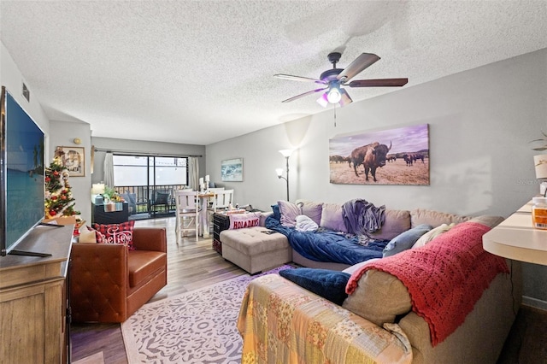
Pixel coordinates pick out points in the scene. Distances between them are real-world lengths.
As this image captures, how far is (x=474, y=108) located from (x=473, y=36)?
3.05ft

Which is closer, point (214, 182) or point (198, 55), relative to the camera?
point (198, 55)

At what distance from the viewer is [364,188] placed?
3727mm

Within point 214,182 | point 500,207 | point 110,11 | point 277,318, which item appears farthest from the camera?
point 214,182

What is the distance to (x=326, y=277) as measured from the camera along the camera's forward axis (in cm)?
132

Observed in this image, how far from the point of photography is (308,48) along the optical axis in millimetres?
2184

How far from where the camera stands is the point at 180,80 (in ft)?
9.46

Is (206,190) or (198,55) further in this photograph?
(206,190)

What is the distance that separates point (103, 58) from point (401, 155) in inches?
143

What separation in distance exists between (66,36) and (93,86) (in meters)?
1.22

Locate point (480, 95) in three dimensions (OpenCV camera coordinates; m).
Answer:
(2.27, -0.95, 2.61)

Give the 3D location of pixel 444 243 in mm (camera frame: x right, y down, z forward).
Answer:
(957, 346, 1333)

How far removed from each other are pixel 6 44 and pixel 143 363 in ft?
9.49

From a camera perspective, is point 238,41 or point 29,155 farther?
point 238,41

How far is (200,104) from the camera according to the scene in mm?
3818

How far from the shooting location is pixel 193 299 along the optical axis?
257 cm

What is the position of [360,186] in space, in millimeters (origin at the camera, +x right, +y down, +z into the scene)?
(1376, 75, 3783)

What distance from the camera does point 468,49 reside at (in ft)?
7.41

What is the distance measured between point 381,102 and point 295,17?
2.23m

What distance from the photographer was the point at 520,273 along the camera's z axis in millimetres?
2172

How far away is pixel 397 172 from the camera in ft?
10.9

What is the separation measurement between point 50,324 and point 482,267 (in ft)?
7.18

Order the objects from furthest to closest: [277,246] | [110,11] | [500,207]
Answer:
[277,246]
[500,207]
[110,11]
